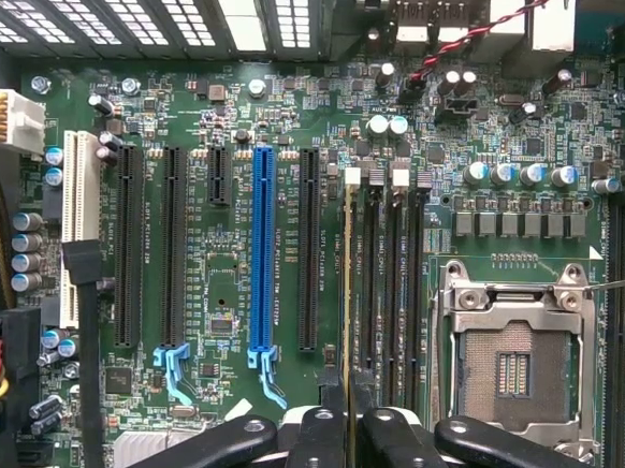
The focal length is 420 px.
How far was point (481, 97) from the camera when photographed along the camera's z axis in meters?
0.197

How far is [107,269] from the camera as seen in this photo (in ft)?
0.648

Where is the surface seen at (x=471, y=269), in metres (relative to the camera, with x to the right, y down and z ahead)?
(0.074, 0.017, 0.195)

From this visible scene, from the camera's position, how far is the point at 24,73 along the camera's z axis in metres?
0.200

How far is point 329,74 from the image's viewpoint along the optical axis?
19.9 cm

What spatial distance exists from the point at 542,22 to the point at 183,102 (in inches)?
6.21

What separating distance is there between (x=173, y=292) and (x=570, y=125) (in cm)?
19.9

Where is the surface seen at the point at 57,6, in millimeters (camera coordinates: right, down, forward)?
(-95, -84, 159)

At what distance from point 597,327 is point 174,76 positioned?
0.757ft

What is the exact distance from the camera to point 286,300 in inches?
7.72

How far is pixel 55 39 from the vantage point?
0.183m

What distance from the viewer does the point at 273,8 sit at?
0.157 m

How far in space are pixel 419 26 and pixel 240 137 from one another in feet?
0.303

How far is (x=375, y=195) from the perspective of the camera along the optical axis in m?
0.184
